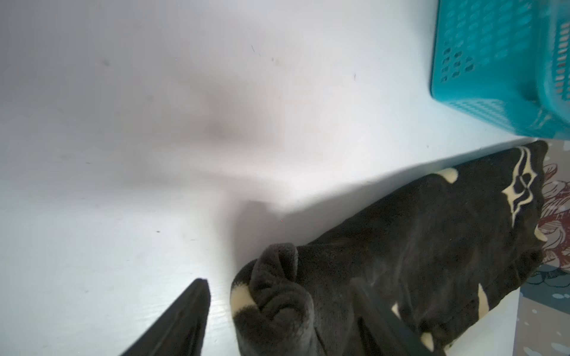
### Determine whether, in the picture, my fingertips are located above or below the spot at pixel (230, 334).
above

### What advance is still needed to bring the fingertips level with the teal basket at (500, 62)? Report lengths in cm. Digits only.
16

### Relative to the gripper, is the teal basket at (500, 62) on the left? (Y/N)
N

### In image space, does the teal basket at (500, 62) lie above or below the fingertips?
above

